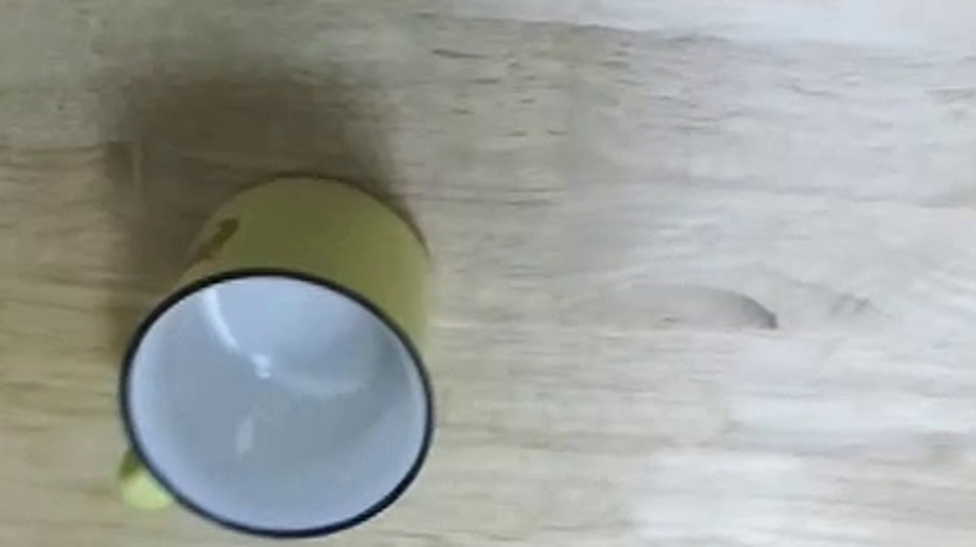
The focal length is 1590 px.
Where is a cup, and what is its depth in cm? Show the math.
Location: (275, 396)
Opposite edges: (277, 180), (277, 535)
Size in pixels = 535 - 180 = 355 px
Actual size: about 11.4 cm
Distance = focal length * actual size / size in pixels = 1590 * 11.4 / 355 = 51.1 cm
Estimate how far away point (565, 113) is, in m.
0.52
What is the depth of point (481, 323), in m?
0.56
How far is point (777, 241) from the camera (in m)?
0.54
